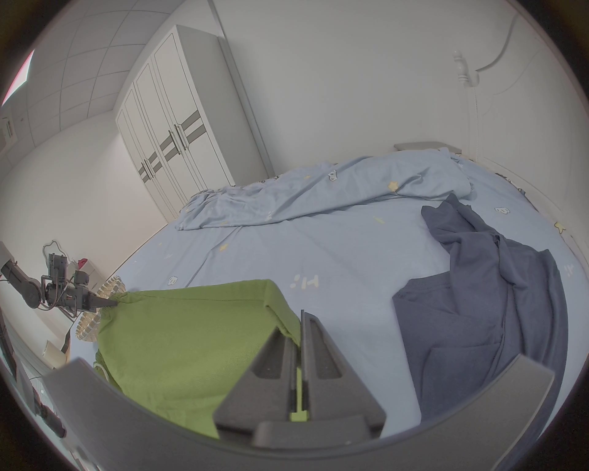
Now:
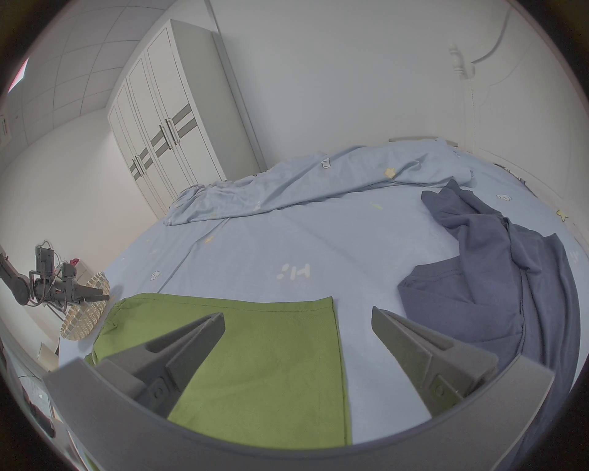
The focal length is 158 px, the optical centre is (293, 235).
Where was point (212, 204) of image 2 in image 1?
[223, 211]
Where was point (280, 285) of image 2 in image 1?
[293, 294]
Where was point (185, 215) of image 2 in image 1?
[197, 220]
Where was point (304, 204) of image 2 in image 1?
[312, 216]
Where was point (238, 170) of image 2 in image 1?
[246, 175]
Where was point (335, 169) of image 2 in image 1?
[341, 182]
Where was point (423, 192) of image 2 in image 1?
[423, 207]
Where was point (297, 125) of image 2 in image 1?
[304, 130]
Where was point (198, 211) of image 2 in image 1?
[210, 218]
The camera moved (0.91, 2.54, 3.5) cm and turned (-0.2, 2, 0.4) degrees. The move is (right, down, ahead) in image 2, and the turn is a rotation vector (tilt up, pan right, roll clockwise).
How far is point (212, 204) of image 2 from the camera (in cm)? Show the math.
Same point in image 1: (223, 211)
Lens distortion: too large to triangulate
Depth by eye ≈ 59.5 cm
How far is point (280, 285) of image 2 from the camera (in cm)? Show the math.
Same point in image 1: (293, 294)
Lens distortion: small
With the camera's turn undone = (293, 294) rotated by (0.2, -2, -0.4) degrees = (288, 293)
Shift in x = 288 − 280 = 8 px, too small to triangulate
Depth by eye ≈ 22.3 cm
